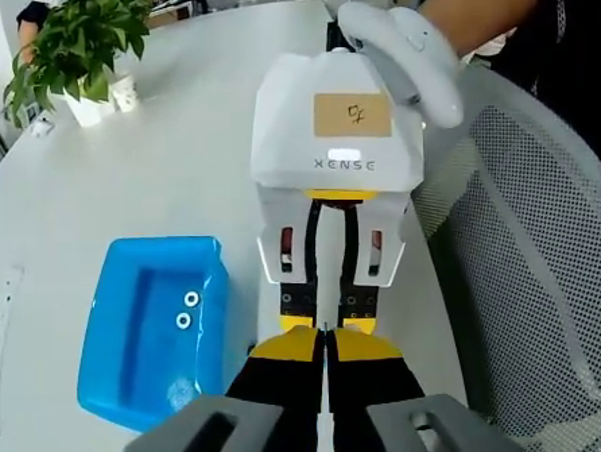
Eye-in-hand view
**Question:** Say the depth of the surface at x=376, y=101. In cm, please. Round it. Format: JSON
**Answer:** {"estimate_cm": 8}

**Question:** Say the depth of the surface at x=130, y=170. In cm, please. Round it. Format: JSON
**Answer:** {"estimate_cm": 38}

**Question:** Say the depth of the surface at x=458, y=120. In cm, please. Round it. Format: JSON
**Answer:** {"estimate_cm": 8}

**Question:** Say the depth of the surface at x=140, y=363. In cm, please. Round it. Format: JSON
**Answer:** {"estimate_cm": 21}

